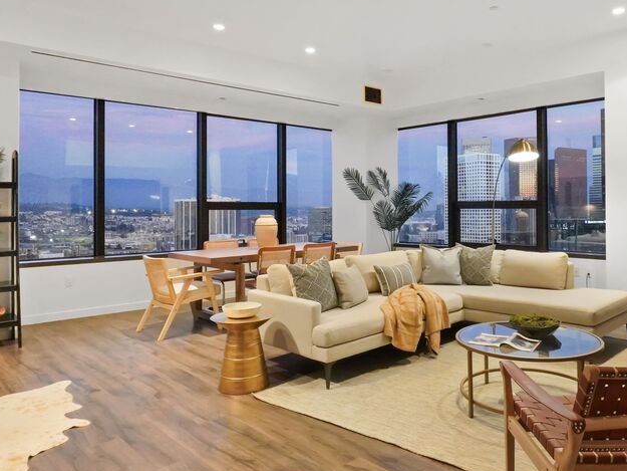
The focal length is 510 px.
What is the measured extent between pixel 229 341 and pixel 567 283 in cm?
321

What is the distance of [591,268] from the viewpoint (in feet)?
19.0

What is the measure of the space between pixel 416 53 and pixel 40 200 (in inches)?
189

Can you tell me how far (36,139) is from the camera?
6.52 metres

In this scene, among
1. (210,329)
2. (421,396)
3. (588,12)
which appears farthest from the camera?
(210,329)

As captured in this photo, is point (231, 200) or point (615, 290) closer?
point (615, 290)

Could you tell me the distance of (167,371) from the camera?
14.5ft

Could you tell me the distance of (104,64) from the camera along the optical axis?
5.79 metres

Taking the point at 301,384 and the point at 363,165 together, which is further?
the point at 363,165

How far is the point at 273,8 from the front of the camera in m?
4.98

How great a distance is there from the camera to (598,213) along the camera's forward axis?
591 cm

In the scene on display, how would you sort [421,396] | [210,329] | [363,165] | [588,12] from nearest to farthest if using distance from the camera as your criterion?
[421,396], [588,12], [210,329], [363,165]

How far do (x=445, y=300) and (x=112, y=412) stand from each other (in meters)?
2.70

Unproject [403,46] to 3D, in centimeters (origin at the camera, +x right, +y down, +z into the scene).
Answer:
(111, -231, 603)

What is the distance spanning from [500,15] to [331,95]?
9.80 feet

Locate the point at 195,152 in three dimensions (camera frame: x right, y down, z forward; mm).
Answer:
(-1593, -1179, 7448)

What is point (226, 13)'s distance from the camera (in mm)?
5181

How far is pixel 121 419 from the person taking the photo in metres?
3.49

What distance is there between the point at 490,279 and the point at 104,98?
5.10 m

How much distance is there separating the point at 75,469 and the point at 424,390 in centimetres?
208

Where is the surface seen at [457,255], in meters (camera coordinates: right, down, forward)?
(1.57, 0.21, 5.39)

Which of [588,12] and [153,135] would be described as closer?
[588,12]

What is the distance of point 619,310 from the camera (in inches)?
168
